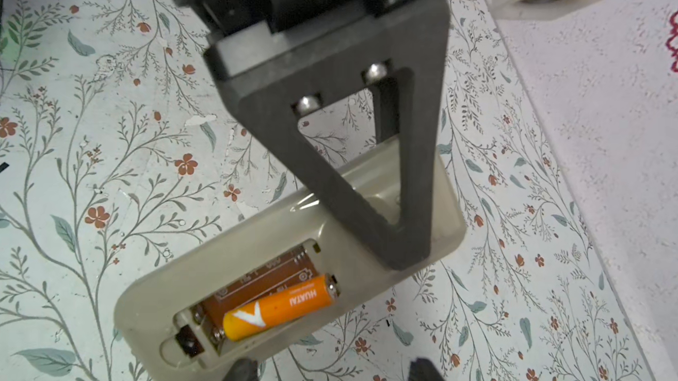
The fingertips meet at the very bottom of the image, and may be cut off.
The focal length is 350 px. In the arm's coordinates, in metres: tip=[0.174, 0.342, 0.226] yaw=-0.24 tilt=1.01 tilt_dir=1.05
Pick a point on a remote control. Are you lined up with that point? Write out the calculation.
Remote control: at (159, 309)
Where the gripper would land if lowered straight down: (218, 376)
Gap right in the image ≈ -0.046 m
Gap up in the image ≈ 0.020 m
Image right, in the arm's axes = (cos(yaw), sin(yaw)) = (cos(-0.24), sin(-0.24)) = (0.971, -0.238)
Image up, in the arm's axes = (-sin(yaw), cos(yaw)) = (0.238, 0.971)
Move = gap right × image right + gap up × image up = -0.046 × (0.971, -0.238) + 0.020 × (0.238, 0.971) = (-0.040, 0.030) m
Target = tip + move = (0.174, 0.342) + (-0.040, 0.030) = (0.134, 0.372) m
Distance to move = √((-0.040)² + 0.030²) = 0.050 m
Lined up (within 0.02 m)? 0.050 ≥ 0.02, so no
